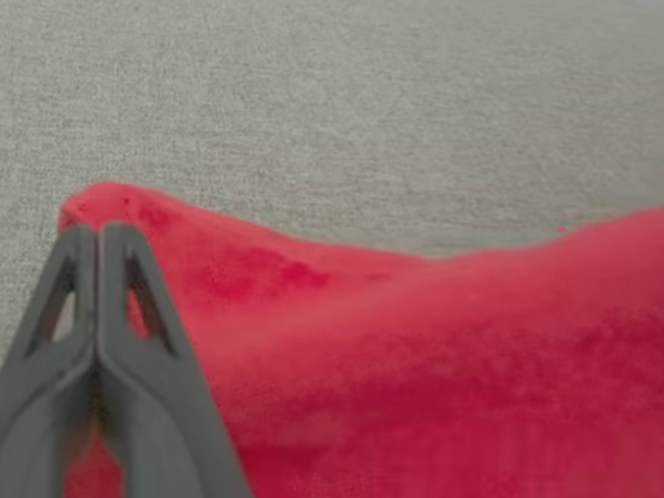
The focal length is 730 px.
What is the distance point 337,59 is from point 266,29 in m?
0.03

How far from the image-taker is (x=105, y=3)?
0.25 metres

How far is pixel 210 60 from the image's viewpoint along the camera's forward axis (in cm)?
23.2

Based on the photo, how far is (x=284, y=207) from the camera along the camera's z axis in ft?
0.61

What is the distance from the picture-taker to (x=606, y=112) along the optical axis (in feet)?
0.88

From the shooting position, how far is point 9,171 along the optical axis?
16.7cm

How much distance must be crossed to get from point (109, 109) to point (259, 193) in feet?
0.17

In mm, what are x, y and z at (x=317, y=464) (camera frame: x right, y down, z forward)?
(-3, 41, 144)

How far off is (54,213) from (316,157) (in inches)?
2.95

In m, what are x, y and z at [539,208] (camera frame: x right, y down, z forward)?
(0.051, -0.011, 0.214)

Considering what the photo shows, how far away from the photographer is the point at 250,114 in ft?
0.70

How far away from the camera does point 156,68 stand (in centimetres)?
22.0

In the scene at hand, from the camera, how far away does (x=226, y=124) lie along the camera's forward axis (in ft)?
0.68

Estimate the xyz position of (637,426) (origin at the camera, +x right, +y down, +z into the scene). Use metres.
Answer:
(0.062, 0.038, 0.181)

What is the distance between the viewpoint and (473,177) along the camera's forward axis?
0.22 meters

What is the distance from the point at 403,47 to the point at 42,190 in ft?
0.51
